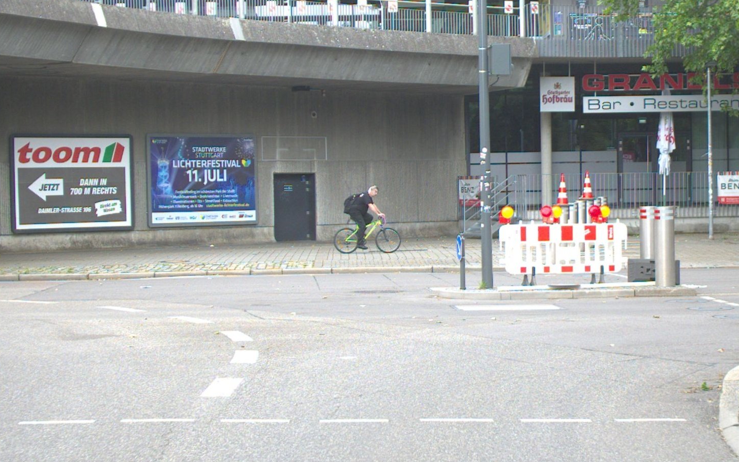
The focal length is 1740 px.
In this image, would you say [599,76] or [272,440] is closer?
[272,440]

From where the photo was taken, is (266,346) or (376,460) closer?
(376,460)

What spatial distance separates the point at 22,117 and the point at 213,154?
20.0 feet

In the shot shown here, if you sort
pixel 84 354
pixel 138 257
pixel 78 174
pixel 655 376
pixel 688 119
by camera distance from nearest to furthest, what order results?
pixel 655 376 < pixel 84 354 < pixel 138 257 < pixel 78 174 < pixel 688 119

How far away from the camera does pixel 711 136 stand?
58.7 metres

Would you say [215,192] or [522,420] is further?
[215,192]

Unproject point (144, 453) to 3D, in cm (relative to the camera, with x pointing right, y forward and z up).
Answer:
(-139, 1078, -136)

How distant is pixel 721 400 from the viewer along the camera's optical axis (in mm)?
13821

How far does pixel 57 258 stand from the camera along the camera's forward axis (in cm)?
4538

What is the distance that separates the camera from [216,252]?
47.3m

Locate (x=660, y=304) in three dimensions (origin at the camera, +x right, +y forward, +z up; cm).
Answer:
(444, 2648, -111)

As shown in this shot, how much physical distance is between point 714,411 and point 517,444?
2.37 m

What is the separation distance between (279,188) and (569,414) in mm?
41212

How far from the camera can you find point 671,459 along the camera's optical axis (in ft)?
34.9

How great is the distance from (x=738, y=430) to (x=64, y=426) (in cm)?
469

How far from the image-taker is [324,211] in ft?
181

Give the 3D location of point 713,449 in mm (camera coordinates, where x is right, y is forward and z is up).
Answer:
(2204, 11114, -1387)

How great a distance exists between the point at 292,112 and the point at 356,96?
248 centimetres

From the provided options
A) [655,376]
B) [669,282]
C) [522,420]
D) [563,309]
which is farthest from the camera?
[669,282]

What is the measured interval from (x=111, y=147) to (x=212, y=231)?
13.7 feet

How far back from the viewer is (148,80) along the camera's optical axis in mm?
51054

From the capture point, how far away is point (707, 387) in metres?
14.8

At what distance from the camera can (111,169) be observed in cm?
5047
